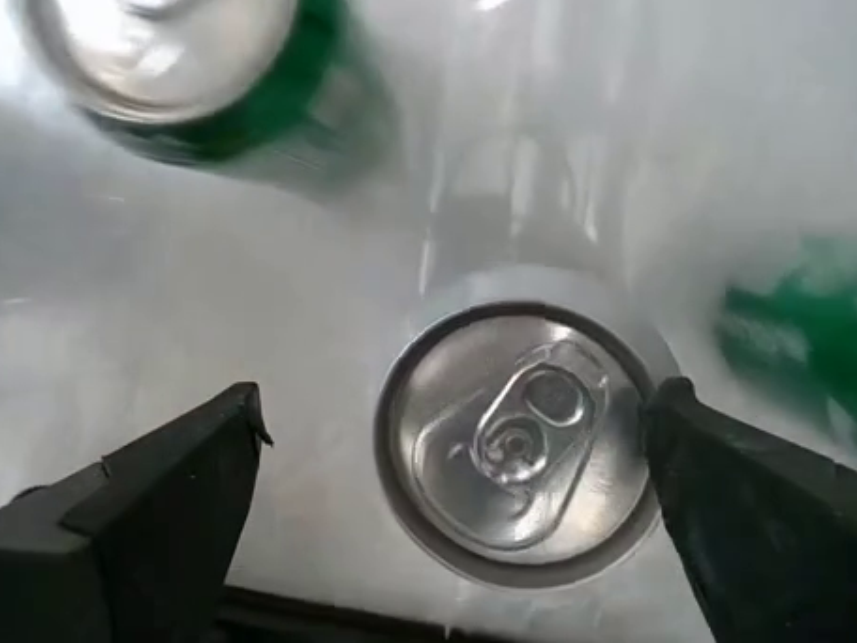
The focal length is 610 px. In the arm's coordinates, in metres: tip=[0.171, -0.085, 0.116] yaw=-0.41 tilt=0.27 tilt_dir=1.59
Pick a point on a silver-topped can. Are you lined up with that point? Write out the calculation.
Silver-topped can: at (517, 437)
Going straight down, the gripper lands at: (456, 410)
Error right in the picture ≈ 0.012 m
Error up in the picture ≈ -0.005 m
Picture right, in the arm's axes = (cos(yaw), sin(yaw)) = (cos(-0.41), sin(-0.41)) = (0.917, -0.399)
Picture up, in the arm's axes = (-sin(yaw), cos(yaw)) = (0.399, 0.917)
Move = error right * picture right + error up * picture up = 0.012 * (0.917, -0.399) + (-0.005) * (0.399, 0.917) = (0.009, -0.009) m
Target = tip + move = (0.171, -0.085) + (0.009, -0.009) = (0.180, -0.094) m
Distance to move = sqrt(0.009^2 + (-0.009)^2) = 0.013 m
Lined up (within 0.02 m)? 0.013 < 0.02, so yes
